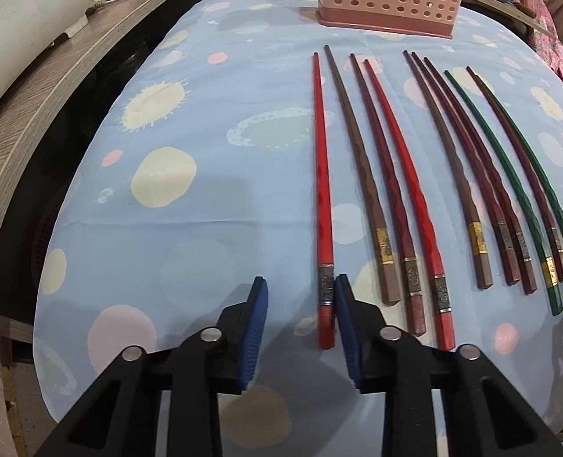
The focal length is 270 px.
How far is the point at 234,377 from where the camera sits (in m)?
0.066

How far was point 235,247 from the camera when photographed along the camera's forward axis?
13.9 centimetres

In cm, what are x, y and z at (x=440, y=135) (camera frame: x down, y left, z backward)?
(-6.7, -11.6, -16.3)

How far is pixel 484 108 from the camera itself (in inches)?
6.99

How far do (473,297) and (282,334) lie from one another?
0.338 feet

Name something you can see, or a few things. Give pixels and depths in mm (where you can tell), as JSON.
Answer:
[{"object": "wooden counter", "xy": [36, 113]}, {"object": "blue spotted tablecloth", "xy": [220, 201], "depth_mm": 151}]

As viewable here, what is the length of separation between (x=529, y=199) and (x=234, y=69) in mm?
270

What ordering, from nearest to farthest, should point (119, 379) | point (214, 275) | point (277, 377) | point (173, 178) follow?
point (119, 379) < point (277, 377) < point (214, 275) < point (173, 178)

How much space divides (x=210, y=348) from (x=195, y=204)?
9.8 centimetres

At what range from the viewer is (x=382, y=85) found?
7.49 inches

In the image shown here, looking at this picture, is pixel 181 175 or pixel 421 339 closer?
pixel 421 339

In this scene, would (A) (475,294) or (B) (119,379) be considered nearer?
(B) (119,379)

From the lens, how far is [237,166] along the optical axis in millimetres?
161

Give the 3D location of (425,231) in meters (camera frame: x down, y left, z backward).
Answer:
(0.002, -0.078, -0.132)

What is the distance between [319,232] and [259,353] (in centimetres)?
6.7

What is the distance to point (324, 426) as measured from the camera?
0.097 meters

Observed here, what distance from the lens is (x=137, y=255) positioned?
0.140 metres

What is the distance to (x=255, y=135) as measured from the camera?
0.172m
